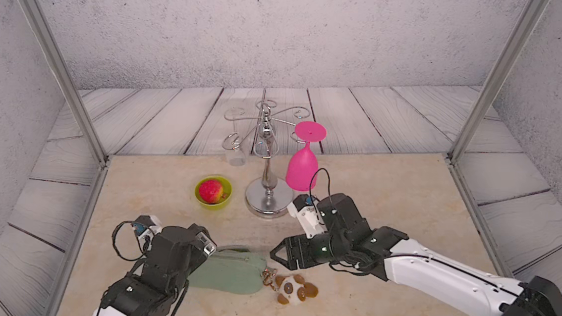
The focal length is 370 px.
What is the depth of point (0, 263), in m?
0.79
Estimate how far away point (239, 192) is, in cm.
113.3
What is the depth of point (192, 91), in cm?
108.8
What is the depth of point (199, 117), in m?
1.15
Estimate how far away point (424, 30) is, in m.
0.95
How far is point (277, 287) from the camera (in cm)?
91.6
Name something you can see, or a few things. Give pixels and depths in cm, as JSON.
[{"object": "green bowl", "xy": [227, 187], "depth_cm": 109.9}, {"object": "red apple", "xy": [210, 190], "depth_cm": 106.8}, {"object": "clear hanging glass", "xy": [236, 153], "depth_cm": 106.3}, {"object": "silver glass holder stand", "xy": [269, 197], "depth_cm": 111.3}]
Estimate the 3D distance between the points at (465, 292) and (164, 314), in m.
0.43
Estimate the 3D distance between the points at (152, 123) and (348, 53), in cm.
62.1
